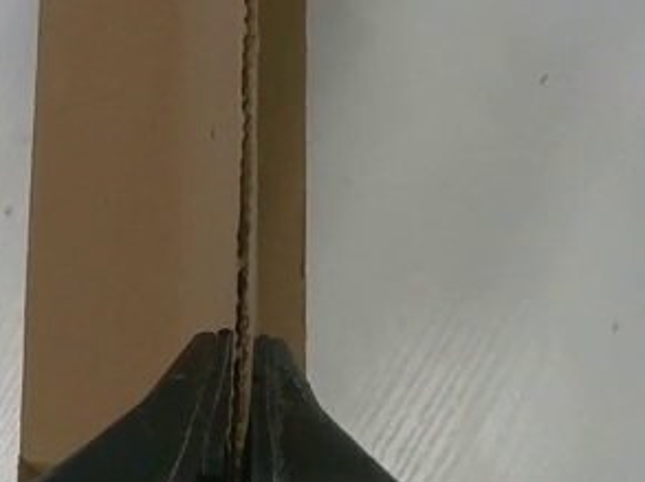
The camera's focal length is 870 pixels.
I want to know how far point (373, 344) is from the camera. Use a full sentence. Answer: In this image, the depth of point (373, 344) is roughly 0.337 m.
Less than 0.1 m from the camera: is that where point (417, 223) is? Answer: no
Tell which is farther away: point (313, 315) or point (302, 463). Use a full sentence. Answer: Of point (313, 315) and point (302, 463), the one sitting further away is point (313, 315).
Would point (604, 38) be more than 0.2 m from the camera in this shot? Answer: yes
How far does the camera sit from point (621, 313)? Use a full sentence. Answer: Point (621, 313) sits 0.351 m from the camera.
